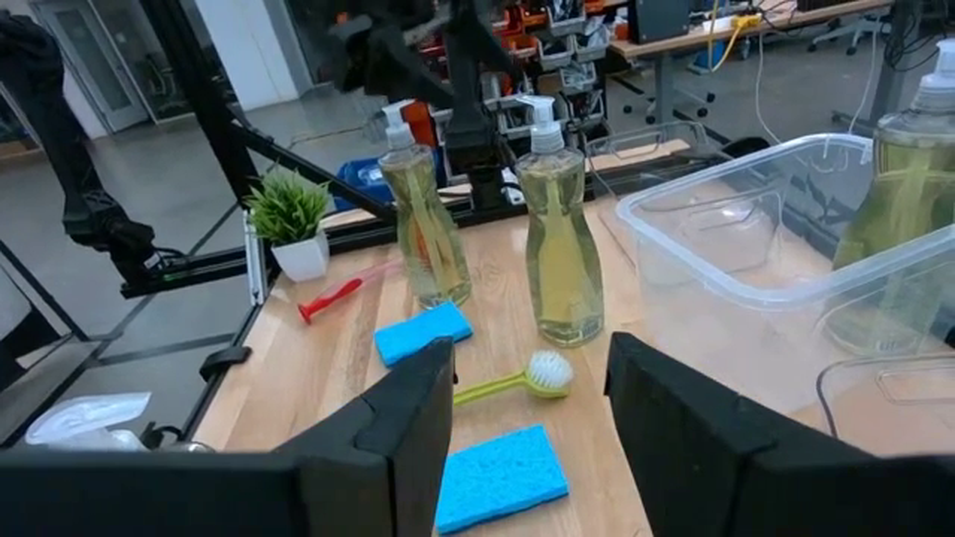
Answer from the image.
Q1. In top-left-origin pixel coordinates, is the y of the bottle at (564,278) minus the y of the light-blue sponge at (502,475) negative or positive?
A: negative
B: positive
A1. A: negative

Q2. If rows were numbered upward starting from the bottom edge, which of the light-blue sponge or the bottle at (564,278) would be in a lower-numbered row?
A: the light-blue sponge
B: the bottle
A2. A: the light-blue sponge

